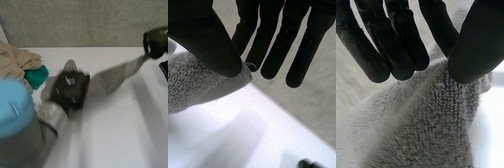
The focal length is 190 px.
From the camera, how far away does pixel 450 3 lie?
91.2cm

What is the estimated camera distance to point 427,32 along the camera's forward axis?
34.23 inches

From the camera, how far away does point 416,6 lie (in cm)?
82.4

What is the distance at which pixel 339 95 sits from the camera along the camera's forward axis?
692mm
